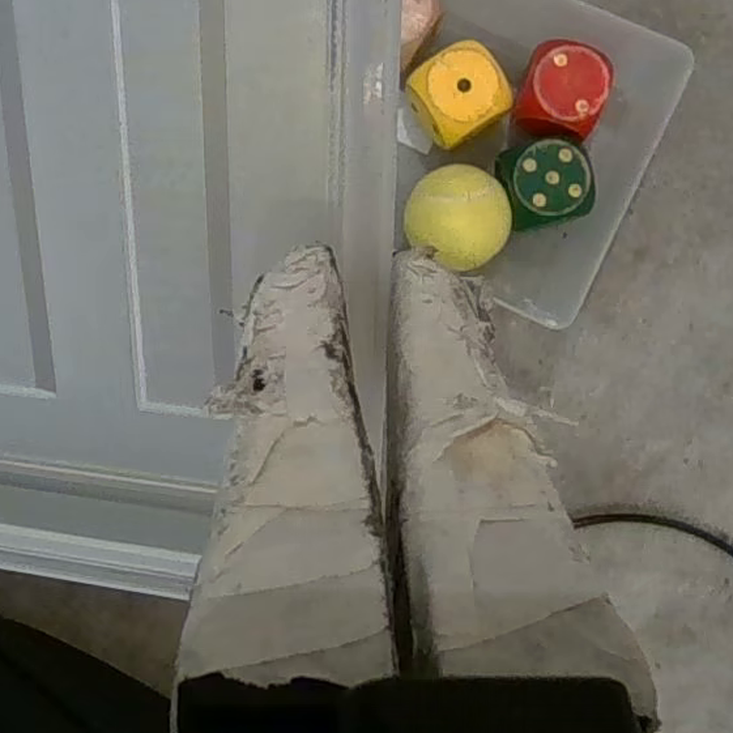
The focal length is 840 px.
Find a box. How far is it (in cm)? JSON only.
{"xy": [626, 182], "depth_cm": 48.0}
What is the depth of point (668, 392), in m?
0.55
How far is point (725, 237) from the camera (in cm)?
54.3
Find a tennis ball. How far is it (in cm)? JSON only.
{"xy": [456, 216], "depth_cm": 50.0}
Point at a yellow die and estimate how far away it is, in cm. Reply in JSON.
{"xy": [460, 92], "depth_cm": 50.5}
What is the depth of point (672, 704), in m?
0.56
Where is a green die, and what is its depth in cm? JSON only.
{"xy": [546, 182], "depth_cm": 50.0}
